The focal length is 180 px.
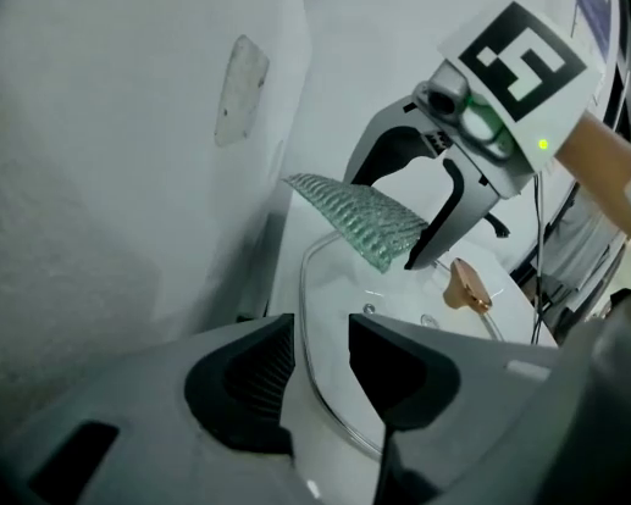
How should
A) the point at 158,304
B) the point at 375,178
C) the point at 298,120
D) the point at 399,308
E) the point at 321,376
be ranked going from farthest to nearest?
the point at 298,120
the point at 399,308
the point at 375,178
the point at 321,376
the point at 158,304

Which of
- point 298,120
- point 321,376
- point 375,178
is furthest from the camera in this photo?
point 298,120

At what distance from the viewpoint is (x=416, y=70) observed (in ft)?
0.705

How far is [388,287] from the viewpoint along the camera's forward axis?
0.742ft

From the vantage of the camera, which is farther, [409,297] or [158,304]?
[409,297]

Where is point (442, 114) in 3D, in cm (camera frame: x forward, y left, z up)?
(8.9, -8.8, 9.3)

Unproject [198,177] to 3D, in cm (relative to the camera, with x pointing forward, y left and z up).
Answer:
(7.7, 5.8, 3.5)

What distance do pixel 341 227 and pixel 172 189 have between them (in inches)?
3.20

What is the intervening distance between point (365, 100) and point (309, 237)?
0.921 feet

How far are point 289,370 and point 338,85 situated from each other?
0.397 m

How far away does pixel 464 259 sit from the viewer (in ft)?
1.280

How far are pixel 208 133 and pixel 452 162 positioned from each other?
153 mm

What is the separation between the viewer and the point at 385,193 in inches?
15.40

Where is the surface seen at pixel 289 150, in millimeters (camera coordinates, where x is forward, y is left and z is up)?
(332, 53, 203)

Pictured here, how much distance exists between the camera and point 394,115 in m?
0.118

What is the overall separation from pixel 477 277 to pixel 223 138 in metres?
0.251

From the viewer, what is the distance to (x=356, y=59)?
21.3 cm

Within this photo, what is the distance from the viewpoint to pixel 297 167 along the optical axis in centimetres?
35.5

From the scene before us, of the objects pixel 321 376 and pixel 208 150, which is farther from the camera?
pixel 321 376

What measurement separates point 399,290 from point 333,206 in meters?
0.180

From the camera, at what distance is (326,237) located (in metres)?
0.233

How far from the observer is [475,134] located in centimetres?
8.1

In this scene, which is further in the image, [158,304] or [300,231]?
[300,231]
